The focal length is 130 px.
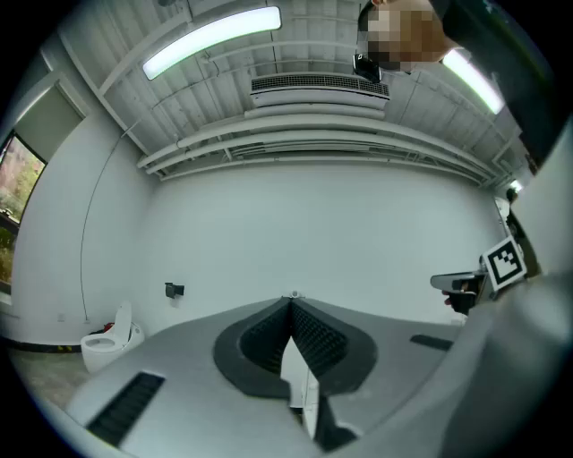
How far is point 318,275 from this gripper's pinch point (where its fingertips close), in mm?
957

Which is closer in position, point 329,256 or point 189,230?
point 329,256

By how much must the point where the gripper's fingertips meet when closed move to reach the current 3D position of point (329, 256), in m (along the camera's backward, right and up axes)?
(-0.924, 0.326, -0.166)

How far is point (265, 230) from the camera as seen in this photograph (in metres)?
1.18

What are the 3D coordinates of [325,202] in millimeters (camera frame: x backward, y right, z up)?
(-1218, 359, 243)

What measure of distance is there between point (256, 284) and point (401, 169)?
80.47 inches

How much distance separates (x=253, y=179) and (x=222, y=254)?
861mm

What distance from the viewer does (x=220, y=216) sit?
1.29 m

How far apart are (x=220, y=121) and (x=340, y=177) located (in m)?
1.52

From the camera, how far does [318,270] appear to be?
1.00m

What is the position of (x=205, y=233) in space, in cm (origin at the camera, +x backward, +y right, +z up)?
(-123.7, -81.6, -4.4)

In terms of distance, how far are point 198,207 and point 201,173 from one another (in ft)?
1.89

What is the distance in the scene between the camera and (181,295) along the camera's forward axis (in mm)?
1015

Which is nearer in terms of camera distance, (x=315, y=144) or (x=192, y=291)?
(x=192, y=291)

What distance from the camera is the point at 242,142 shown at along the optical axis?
3.983 ft

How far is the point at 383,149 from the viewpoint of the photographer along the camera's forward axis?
1283 mm

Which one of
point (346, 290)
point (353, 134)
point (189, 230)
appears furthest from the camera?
point (189, 230)

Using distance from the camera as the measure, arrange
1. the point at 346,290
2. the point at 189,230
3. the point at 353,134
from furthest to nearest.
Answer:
the point at 189,230, the point at 353,134, the point at 346,290

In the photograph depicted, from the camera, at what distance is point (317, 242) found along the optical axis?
1084 mm

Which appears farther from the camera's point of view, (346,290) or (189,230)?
(189,230)

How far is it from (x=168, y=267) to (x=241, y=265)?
0.88 metres

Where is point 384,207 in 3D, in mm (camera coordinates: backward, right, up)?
(-1137, 946, 210)

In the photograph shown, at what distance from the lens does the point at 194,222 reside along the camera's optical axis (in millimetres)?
1307

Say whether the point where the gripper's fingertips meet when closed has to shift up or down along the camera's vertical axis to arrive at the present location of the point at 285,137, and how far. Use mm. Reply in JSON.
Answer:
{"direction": "up", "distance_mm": 939}

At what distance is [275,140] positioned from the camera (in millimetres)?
1300

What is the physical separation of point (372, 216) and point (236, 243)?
1251 millimetres

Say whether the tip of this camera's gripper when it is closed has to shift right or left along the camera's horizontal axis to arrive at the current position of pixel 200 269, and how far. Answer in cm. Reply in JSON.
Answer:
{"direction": "left", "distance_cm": 79.9}
